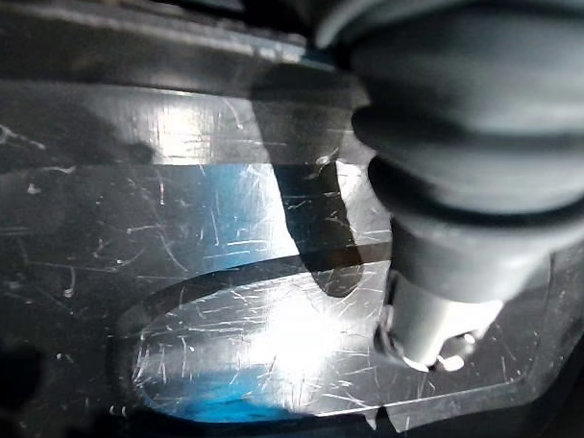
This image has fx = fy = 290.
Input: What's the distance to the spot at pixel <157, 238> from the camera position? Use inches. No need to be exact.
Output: 4 in from the camera.
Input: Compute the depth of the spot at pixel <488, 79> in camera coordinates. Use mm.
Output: 70 mm.
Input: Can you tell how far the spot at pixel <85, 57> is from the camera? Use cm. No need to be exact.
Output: Depth: 8 cm.
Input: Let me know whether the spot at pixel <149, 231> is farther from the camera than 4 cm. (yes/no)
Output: yes
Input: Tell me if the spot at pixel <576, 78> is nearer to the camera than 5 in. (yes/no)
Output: yes
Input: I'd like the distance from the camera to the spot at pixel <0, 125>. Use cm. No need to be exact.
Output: It's about 8 cm away.
